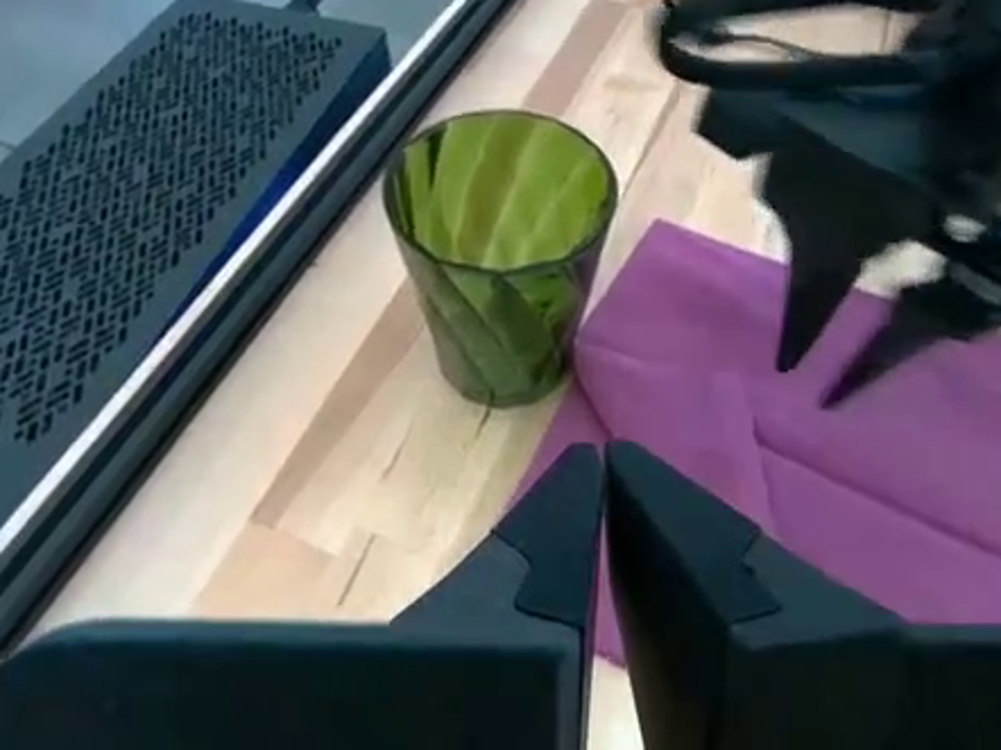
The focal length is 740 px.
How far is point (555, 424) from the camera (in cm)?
34.9
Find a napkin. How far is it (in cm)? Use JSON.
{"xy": [909, 486], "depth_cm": 33.3}
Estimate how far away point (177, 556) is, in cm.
30.9
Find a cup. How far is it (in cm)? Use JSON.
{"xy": [501, 180], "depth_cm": 32.2}
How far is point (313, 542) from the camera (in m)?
0.32
